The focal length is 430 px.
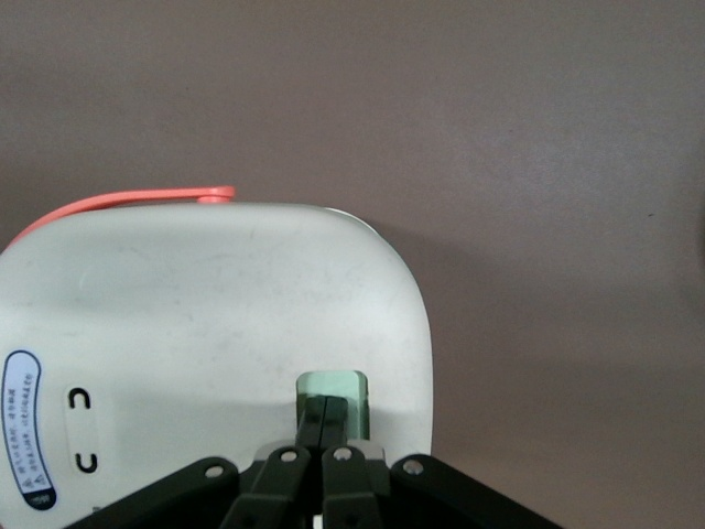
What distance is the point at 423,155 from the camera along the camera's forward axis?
12.38 inches

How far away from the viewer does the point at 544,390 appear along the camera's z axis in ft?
1.11

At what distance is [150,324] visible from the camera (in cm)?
15.0

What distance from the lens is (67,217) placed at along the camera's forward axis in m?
0.16

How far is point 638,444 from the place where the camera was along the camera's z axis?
342 mm

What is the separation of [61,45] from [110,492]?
313mm

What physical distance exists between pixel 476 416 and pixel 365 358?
230 millimetres

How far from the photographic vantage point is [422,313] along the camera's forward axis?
0.16 m

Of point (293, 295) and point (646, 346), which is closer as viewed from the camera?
point (293, 295)

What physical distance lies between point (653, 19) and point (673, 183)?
118 millimetres

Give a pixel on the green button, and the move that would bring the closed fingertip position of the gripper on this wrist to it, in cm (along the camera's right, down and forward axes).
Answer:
(333, 386), offset (0.1, -1.0, -0.4)

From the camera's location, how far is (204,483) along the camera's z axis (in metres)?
0.10

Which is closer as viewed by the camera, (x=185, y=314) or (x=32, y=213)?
(x=185, y=314)

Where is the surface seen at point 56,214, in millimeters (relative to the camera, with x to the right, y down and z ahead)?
(-131, -22, 183)

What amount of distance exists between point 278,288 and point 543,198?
0.804 ft

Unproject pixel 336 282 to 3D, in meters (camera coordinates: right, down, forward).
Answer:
(-0.007, 0.006, 0.149)

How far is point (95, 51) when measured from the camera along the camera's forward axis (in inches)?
12.13
